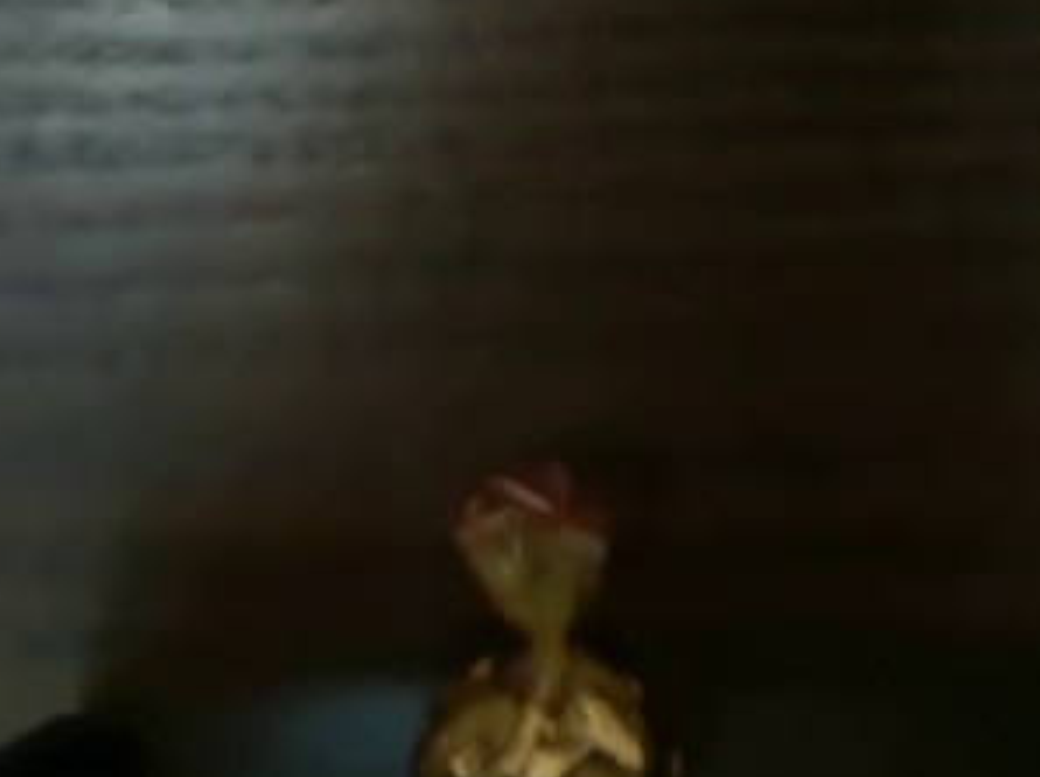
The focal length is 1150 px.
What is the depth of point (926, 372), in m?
0.087
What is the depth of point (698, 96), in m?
0.081
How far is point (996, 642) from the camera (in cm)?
9.3
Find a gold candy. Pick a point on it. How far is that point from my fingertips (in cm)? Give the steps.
Where the fingertips would meet: at (613, 727), depth: about 9.9 cm
Gold candy: at (541, 764), depth: about 8.2 cm
Forward = object depth - fingertip depth = 8.2 - 9.9 = -1.7 cm
Right of the fingertips: about -0.5 cm
Down from the fingertips: about -0.3 cm
Total distance = sqrt(forward^2 + right^2 + down^2) = sqrt((-1.7)^2 + (-0.5)^2 + (-0.3)^2) = 1.8 cm
